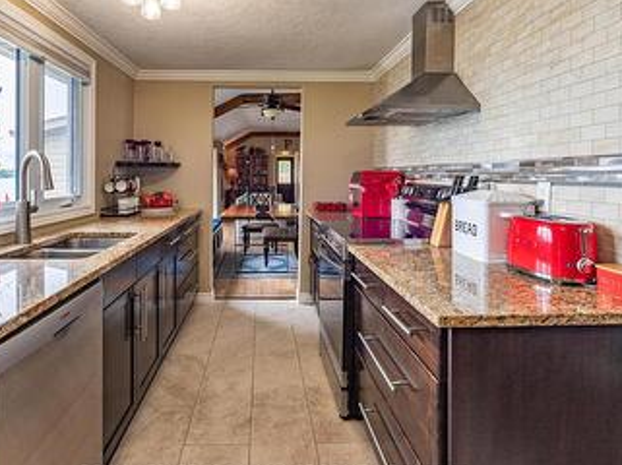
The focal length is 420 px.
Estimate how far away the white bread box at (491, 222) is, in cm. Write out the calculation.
Endpoints: (451, 212), (534, 212)
Real span ≈ 33.7 cm
Span in the image = 534 - 451 = 83 px
Depth = focal length × real span / span in the image = 420 × 33.7 / 83 = 170.5 cm
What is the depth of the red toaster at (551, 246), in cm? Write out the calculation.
Endpoints: (505, 250), (597, 250)
Real span ≈ 30.0 cm
Span in the image = 597 - 505 = 92 px
Depth = focal length × real span / span in the image = 420 × 30.0 / 92 = 137.0 cm
